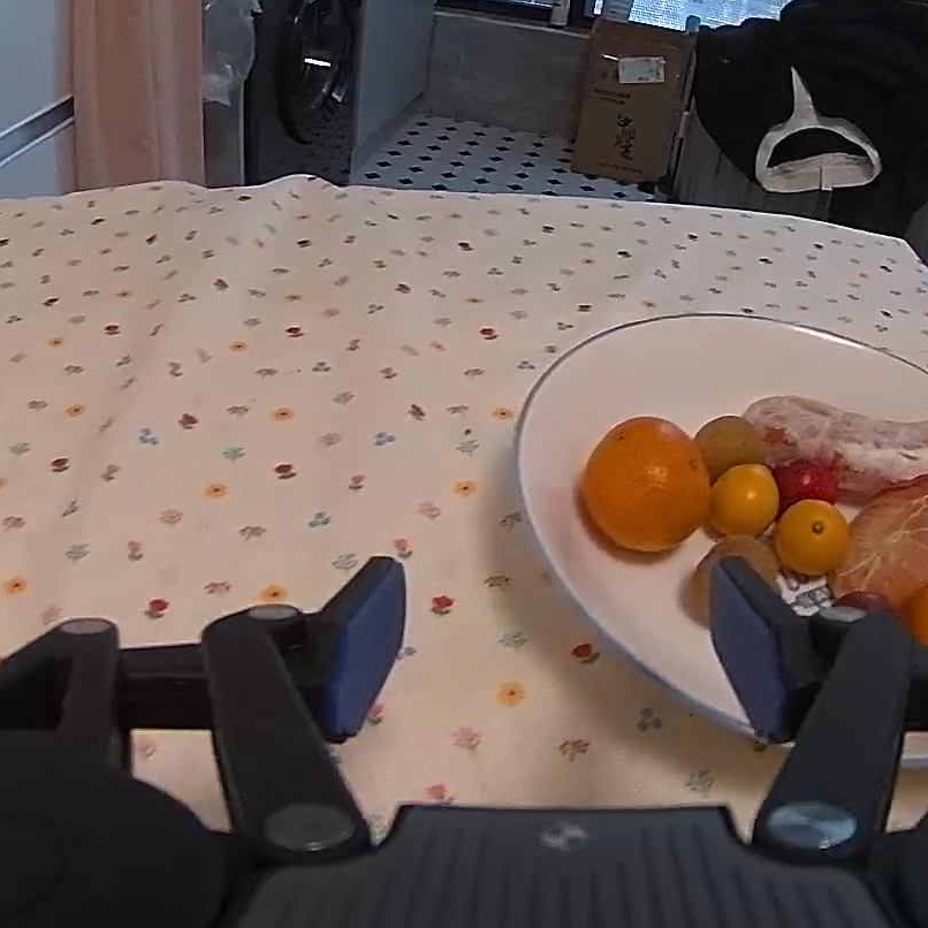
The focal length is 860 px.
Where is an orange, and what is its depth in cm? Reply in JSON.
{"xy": [643, 478], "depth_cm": 25.9}
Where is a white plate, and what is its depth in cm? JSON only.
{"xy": [687, 369], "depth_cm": 33.2}
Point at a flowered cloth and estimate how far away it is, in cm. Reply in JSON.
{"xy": [157, 410], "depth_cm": 29.4}
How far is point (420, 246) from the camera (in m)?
0.439
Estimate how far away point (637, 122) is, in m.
2.389
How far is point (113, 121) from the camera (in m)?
1.049
